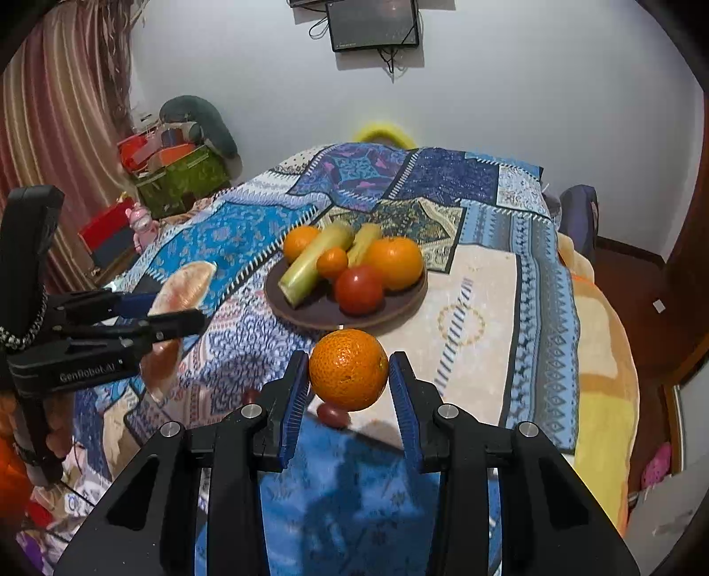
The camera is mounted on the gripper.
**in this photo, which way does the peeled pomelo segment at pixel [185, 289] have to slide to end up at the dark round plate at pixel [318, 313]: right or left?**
right

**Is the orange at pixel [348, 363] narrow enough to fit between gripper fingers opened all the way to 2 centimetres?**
no

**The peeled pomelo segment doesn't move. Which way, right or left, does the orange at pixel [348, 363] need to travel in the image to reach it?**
left

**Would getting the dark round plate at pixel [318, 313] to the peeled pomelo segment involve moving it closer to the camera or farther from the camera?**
closer

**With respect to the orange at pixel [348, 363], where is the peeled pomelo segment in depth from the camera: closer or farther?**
farther

